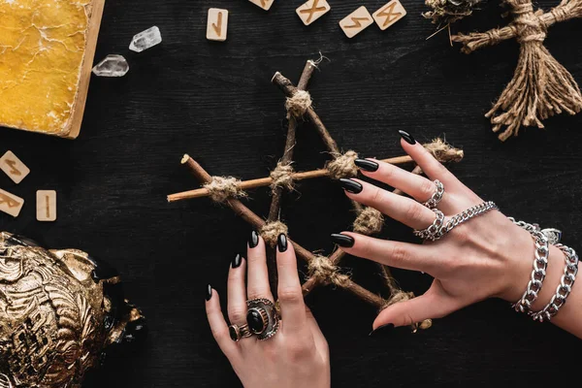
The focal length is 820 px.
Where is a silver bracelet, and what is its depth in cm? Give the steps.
Pixel: (536, 267)
Edge pixels: (529, 311), (537, 227)
Span in pixels = √((537 − 529)² + (311 − 227)²) = 84 px
True span ≈ 7.2 cm
Depth = focal length × true span / span in pixels = 820 × 7.2 / 84 = 70.3 cm
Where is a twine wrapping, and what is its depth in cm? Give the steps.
Pixel: (327, 272)
Edge pixels: (309, 262), (348, 284)
Span in pixels = √((348 − 309)² + (284 − 262)²) = 45 px
True span ≈ 3.9 cm
Depth = focal length × true span / span in pixels = 820 × 3.9 / 45 = 71.1 cm
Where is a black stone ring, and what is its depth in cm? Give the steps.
Pixel: (262, 317)
Edge pixels: (256, 299), (269, 338)
Span in pixels = √((269 − 256)² + (338 − 299)²) = 41 px
True span ≈ 3.4 cm
Depth = focal length × true span / span in pixels = 820 × 3.4 / 41 = 68.0 cm
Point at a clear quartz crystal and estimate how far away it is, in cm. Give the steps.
Pixel: (112, 66)
Edge pixels: (93, 70), (127, 64)
Span in pixels = √((127 − 93)² + (70 − 64)²) = 35 px
True span ≈ 3.2 cm
Depth = focal length × true span / span in pixels = 820 × 3.2 / 35 = 75.0 cm
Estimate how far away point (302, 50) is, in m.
0.766
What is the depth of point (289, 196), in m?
0.773
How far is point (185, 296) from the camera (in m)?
0.778
